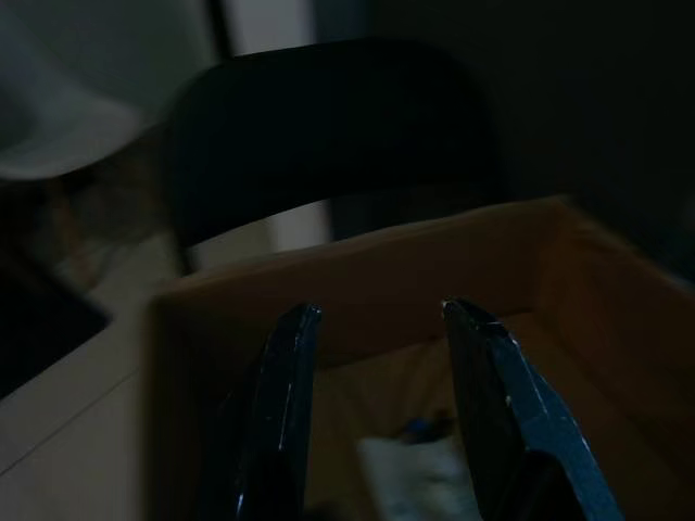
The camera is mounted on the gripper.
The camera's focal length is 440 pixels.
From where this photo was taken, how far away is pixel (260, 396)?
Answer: It's about 0.072 m away.
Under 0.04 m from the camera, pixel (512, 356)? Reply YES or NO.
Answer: NO
